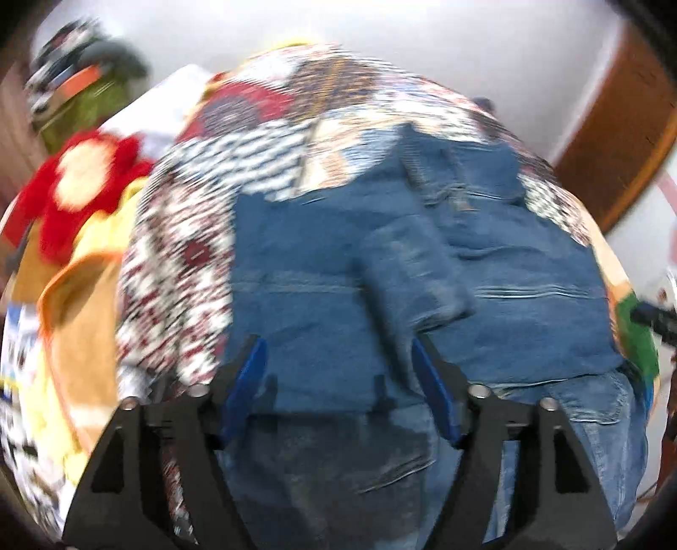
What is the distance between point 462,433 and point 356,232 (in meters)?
0.197

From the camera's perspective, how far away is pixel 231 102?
0.369m

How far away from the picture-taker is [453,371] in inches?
3.26

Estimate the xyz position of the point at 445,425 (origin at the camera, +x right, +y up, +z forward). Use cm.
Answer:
(3.4, -4.9, 6.7)

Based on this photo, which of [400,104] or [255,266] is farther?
[400,104]

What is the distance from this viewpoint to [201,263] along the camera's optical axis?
24.3cm

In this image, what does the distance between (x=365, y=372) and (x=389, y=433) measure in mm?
50

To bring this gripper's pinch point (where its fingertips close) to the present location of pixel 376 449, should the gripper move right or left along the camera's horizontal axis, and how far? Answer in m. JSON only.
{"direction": "right", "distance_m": 0.026}

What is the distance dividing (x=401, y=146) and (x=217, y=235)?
0.725 feet

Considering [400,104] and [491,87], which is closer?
[400,104]

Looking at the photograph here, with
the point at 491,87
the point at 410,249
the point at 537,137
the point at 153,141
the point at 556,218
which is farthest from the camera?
the point at 537,137

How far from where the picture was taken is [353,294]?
0.698 feet

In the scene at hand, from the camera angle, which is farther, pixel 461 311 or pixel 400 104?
pixel 400 104

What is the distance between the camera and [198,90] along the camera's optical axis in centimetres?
52.4

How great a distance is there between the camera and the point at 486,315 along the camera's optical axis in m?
0.198

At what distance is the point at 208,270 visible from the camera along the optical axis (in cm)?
24.5

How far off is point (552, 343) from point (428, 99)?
56.2cm

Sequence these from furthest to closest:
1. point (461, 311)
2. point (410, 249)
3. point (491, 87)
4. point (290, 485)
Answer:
1. point (491, 87)
2. point (410, 249)
3. point (461, 311)
4. point (290, 485)

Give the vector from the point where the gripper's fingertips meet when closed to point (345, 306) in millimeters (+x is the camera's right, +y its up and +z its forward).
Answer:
(6, 8, 78)

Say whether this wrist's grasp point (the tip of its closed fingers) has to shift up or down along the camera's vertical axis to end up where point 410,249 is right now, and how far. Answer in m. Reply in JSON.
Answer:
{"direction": "up", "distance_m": 0.052}

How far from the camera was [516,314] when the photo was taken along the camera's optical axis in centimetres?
20.4

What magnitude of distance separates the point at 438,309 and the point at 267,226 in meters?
0.166

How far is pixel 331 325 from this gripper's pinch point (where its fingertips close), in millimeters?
71

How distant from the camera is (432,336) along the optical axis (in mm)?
189

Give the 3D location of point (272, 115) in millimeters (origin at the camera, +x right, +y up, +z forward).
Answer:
(-117, 276, 387)

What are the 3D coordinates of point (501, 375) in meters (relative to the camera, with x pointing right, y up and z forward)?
(0.130, -0.083, 0.166)

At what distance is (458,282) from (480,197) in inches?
5.95
